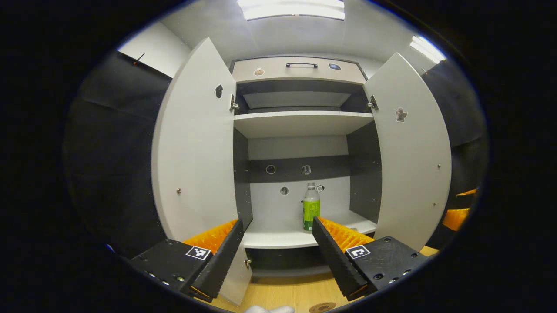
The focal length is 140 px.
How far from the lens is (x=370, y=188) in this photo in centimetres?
45.1

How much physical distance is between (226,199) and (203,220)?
0.371ft

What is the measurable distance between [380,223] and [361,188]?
209 millimetres

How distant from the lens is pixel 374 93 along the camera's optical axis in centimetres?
33.4

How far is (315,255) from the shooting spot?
19.11 inches

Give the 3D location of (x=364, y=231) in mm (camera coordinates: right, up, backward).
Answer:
(288, -284, -365)

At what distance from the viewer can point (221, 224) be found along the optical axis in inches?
9.67

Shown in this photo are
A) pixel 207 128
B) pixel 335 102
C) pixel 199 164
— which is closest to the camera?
pixel 199 164

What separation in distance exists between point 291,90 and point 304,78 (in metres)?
0.09

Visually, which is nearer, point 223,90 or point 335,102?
point 223,90

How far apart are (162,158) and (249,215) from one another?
1.719 feet

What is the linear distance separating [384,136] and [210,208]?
0.49 meters

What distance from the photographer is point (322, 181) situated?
62.8 cm

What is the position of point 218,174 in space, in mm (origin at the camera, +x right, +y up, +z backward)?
(-130, -35, -268)

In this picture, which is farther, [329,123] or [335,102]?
[335,102]

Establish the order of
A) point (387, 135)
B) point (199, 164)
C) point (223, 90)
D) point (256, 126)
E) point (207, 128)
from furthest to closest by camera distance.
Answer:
point (256, 126) → point (387, 135) → point (223, 90) → point (207, 128) → point (199, 164)

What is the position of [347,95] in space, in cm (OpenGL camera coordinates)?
(27.7, 30.5, -49.4)

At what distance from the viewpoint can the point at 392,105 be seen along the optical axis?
271 mm

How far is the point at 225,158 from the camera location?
313 mm

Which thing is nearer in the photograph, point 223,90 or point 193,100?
point 193,100

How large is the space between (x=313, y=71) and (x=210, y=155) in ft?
1.41

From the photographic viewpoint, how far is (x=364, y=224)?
0.41 m

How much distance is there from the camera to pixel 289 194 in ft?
2.03
